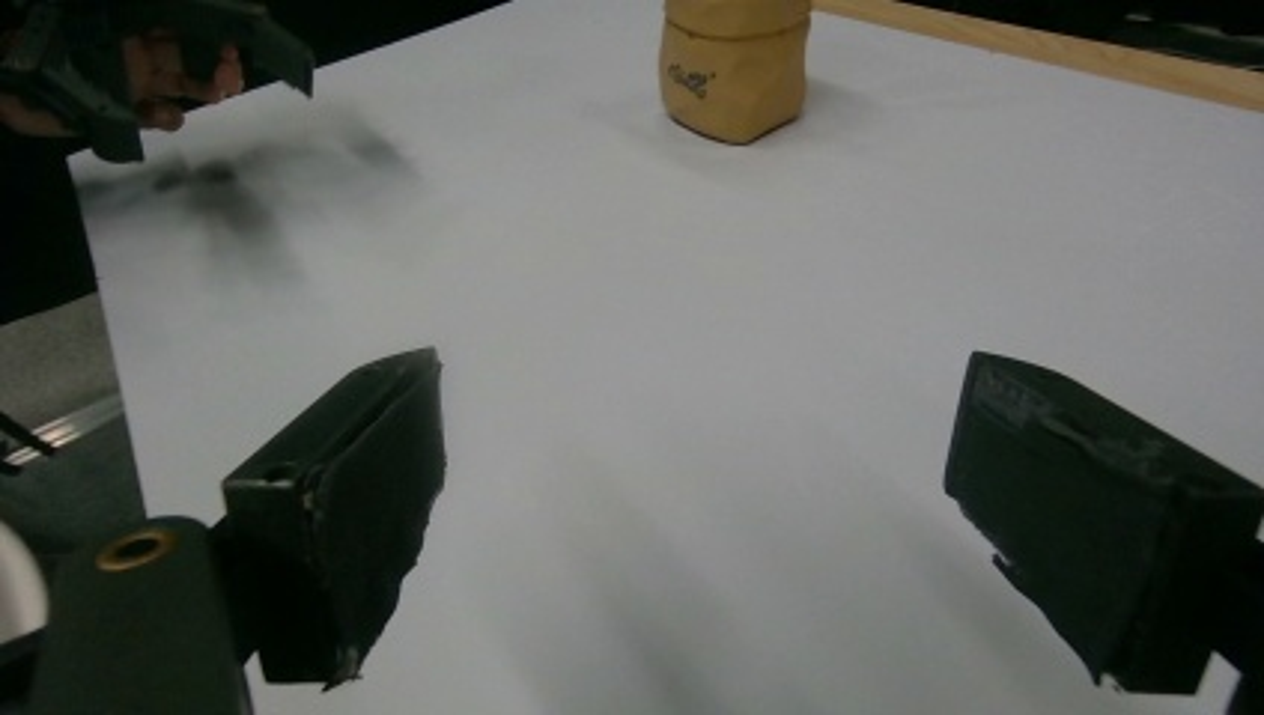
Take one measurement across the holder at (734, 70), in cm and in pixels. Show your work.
True size ≈ 7.8 cm
Edge pixels: (660, 72), (803, 72)
Size in pixels = 803 - 660 = 143 px
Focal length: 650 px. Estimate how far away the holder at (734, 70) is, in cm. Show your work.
Distance = focal length * true size / size in pixels = 650 * 7.8 / 143 = 35.5 cm
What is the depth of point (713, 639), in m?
0.175
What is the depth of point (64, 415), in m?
1.184
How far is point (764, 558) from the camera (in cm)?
18.9
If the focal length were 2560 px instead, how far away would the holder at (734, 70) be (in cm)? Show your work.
Distance = focal length * true size / size in pixels = 2560 * 7.8 / 143 = 139.6 cm
